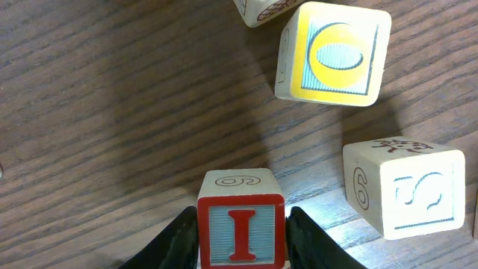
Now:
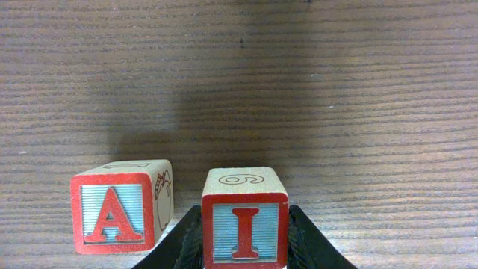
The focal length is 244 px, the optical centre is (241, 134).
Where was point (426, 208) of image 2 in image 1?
out of view
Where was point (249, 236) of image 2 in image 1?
moved
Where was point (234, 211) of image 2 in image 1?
moved
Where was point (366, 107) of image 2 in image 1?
out of view
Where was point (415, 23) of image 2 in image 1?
out of view
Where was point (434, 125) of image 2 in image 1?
out of view
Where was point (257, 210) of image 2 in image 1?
moved
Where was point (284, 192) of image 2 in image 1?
moved
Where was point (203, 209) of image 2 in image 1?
on the gripper
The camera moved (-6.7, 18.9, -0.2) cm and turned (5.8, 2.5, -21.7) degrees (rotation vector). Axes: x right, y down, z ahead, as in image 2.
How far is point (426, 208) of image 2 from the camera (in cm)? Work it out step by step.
Same point in image 1: out of view, so can't triangulate
Depth by eye: about 12.5 cm
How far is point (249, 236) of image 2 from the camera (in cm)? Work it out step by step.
Same point in image 1: it moved, so can't triangulate
Depth by eye: about 8.3 cm
